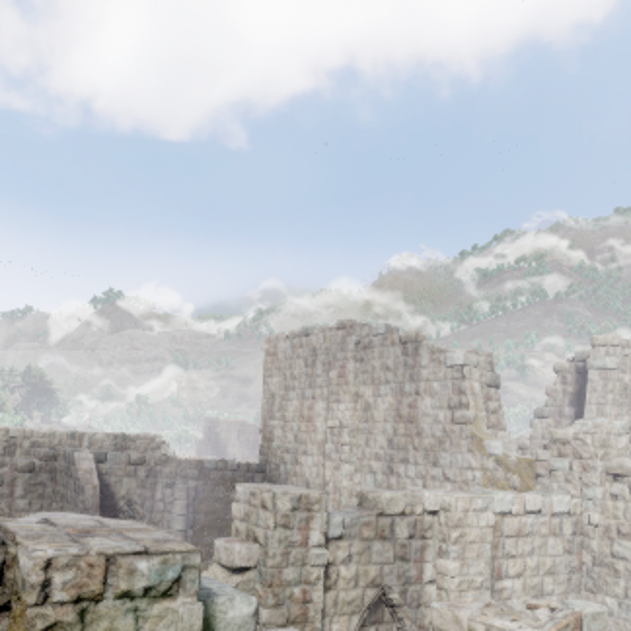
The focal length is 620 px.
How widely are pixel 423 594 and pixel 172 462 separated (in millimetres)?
14385

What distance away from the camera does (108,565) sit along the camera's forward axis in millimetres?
3946

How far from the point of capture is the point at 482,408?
20969mm

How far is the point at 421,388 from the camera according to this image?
2243 cm

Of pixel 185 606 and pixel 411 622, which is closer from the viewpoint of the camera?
pixel 185 606

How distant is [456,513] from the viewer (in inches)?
534

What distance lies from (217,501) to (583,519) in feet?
47.6

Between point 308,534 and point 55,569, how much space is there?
793cm

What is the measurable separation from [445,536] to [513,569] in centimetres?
267

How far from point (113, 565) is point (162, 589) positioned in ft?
1.40

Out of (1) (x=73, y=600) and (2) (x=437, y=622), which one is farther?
(2) (x=437, y=622)

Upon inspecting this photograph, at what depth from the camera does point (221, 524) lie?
25.9 metres

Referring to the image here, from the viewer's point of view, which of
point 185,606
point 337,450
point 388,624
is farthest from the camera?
point 337,450

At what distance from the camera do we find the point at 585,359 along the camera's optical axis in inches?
1118

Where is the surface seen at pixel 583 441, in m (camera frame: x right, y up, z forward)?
(6.77, -3.46, 17.41)

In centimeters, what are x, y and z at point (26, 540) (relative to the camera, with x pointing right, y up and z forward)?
(-201, -159, 393)

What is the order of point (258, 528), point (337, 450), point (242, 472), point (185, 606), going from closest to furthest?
point (185, 606) → point (258, 528) → point (337, 450) → point (242, 472)

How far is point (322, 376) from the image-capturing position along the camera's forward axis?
26.7 meters

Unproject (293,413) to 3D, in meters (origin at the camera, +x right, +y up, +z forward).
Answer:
(-1.13, -4.62, 27.88)

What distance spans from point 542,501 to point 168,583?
44.9 feet

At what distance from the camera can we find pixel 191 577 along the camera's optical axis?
170 inches

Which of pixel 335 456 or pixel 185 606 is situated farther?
pixel 335 456

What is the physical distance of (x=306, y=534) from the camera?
11098 mm
